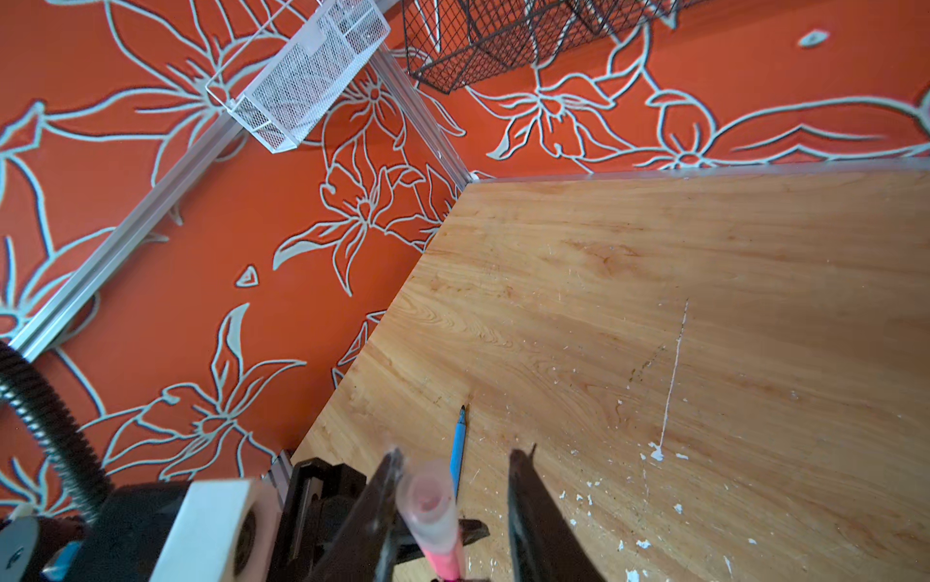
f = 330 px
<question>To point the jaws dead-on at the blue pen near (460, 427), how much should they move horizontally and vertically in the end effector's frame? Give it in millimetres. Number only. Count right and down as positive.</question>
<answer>(13, 296)</answer>
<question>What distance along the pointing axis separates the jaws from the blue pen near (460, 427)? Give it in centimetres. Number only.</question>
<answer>26.6</answer>
